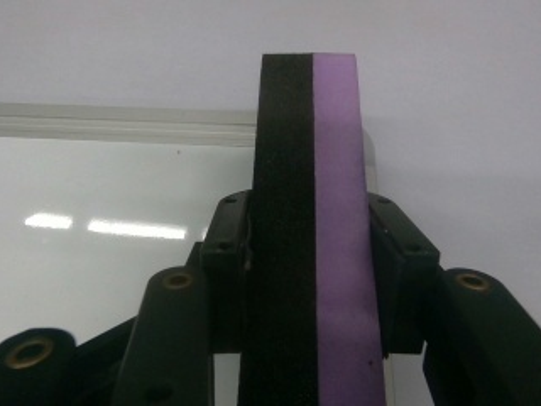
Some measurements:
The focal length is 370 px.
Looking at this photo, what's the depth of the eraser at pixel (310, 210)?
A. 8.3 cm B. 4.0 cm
A.

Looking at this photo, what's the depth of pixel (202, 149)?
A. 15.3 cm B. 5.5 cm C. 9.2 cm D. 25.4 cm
A.

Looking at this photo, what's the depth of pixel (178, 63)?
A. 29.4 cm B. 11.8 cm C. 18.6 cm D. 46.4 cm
C.

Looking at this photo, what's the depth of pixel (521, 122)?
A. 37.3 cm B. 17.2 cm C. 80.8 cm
B.

